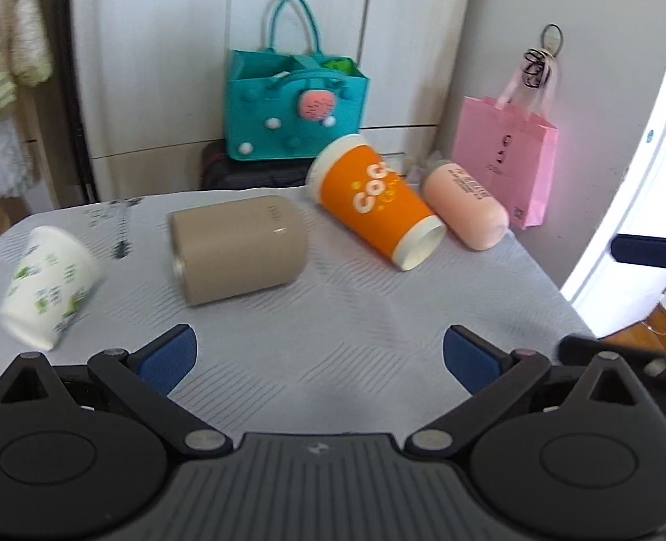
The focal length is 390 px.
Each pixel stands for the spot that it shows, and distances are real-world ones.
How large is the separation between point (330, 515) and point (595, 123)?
0.907 metres

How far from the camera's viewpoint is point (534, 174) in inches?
30.27

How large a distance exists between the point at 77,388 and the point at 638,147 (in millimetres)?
887

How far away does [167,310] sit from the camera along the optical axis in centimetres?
29.0

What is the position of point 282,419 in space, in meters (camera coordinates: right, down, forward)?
(-0.033, 0.100, 0.243)

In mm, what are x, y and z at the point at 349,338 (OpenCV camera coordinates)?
(13, 53, 301)

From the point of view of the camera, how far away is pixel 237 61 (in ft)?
2.273

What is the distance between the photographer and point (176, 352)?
0.390ft

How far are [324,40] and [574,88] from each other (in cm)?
61.2

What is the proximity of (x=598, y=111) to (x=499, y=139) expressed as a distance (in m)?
0.280

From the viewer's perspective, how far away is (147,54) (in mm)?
665

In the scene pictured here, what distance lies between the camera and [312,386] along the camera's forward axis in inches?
10.46

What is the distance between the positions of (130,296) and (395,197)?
0.250 metres

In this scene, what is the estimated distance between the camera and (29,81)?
51.7 centimetres

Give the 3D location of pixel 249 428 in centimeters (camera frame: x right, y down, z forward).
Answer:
(-5.4, 10.5, 23.5)

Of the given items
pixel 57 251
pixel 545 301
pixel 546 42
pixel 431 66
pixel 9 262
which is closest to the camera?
pixel 57 251

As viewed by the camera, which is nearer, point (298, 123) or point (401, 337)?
point (401, 337)

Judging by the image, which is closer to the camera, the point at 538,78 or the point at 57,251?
the point at 57,251

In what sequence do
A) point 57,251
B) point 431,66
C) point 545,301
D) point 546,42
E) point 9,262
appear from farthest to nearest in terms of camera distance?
point 431,66, point 546,42, point 545,301, point 9,262, point 57,251

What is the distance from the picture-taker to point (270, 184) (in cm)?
79.0

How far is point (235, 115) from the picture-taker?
0.683 m

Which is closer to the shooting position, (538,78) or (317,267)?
(317,267)

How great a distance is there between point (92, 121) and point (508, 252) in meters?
0.861
